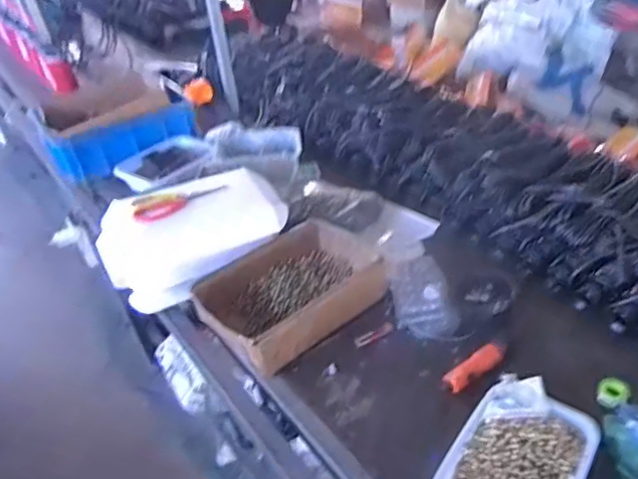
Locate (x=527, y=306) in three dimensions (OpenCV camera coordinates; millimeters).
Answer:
(455, 146, 1159)

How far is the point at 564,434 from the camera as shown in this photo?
33.06 inches

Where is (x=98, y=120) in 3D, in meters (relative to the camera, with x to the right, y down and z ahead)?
(-0.627, -0.348, 1.798)

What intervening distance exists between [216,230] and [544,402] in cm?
77.1

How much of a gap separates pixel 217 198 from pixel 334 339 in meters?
0.409

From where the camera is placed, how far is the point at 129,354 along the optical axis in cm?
228.0

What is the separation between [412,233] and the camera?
1408 mm

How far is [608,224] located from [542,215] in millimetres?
155

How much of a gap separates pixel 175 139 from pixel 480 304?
1151 mm

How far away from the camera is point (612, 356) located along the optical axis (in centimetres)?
100.1

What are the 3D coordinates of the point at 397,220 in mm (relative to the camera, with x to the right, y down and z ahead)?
(205, -47, 1428)

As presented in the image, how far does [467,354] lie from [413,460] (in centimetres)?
24.0

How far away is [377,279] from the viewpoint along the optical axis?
3.958ft

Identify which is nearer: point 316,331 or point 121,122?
point 316,331

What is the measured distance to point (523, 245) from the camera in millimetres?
1233

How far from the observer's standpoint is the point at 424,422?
0.980 m

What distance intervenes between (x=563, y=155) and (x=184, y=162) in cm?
108.6

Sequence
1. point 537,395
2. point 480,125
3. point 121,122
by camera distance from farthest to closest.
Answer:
1. point 121,122
2. point 480,125
3. point 537,395

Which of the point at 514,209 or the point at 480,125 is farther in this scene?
the point at 480,125

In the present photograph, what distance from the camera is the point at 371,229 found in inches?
54.83

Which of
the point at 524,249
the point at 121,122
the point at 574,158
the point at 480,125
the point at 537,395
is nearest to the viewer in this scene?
the point at 537,395

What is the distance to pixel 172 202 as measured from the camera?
1.275 m

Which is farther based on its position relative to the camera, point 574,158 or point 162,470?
point 162,470
